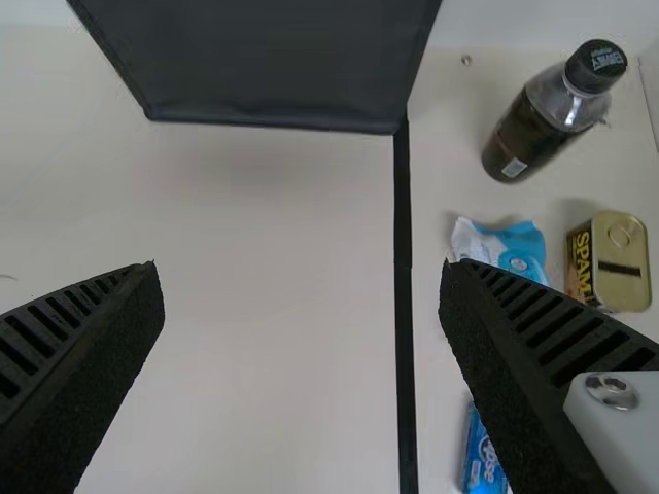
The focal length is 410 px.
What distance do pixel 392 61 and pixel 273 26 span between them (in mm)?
112

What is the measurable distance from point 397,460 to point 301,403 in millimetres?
105

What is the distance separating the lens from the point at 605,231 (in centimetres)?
41.4

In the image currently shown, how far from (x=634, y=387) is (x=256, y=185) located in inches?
16.84

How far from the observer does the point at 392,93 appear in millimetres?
418

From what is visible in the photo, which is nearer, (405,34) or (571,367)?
(571,367)

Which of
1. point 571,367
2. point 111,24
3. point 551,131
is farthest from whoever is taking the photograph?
point 551,131

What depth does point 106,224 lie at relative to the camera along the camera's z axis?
1.429 feet

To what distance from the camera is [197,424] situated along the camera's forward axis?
37.9cm

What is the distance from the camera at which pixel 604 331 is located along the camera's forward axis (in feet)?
0.251

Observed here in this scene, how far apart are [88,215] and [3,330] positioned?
415 millimetres

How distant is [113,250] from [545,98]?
0.452m

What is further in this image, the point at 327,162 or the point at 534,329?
the point at 327,162

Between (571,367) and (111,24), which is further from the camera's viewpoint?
(111,24)

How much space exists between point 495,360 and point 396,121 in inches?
16.82

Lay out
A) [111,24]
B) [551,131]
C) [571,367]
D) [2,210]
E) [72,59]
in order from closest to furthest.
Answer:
[571,367]
[111,24]
[551,131]
[2,210]
[72,59]

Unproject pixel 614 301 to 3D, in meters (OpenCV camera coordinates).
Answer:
(0.277, 0.053, 0.390)

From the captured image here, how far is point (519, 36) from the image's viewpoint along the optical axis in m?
0.522

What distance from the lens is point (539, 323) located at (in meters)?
0.082

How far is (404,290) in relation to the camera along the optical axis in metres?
0.429

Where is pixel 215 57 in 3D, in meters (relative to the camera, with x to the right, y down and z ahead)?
(-0.107, -0.177, 0.375)

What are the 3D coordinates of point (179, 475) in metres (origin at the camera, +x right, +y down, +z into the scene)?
(-0.137, 0.209, 0.365)

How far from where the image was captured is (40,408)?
64mm
